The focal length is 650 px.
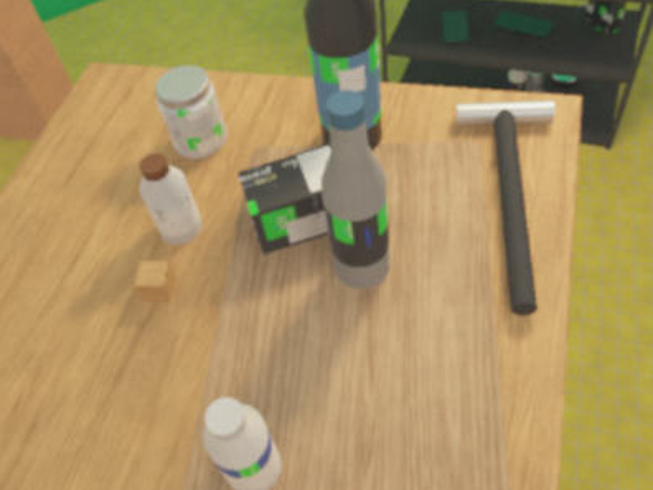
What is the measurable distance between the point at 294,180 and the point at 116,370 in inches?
10.73

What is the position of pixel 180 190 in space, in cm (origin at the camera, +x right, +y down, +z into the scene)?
(-16.0, -5.9, 70.2)

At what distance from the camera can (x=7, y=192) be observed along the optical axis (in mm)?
840

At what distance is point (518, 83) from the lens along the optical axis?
205.4 cm

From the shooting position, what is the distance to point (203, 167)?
82.8cm

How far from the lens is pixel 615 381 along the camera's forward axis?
1550 mm

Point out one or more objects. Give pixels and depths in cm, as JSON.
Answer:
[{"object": "jar", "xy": [190, 111], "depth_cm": 77.2}, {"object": "hammer", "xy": [512, 188], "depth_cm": 72.3}, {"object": "bottle", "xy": [169, 200], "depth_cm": 69.7}, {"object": "block", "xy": [155, 281], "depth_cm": 68.8}]

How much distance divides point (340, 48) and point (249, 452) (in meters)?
0.410

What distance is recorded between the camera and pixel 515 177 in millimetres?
732

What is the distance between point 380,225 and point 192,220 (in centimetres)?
23.7

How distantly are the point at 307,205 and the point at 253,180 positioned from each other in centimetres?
6.7

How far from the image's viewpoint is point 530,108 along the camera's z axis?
793mm

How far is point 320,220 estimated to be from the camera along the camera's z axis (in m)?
0.717

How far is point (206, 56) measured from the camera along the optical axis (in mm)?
2451

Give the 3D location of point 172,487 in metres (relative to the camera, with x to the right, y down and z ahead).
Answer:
(-0.141, 0.221, 0.589)
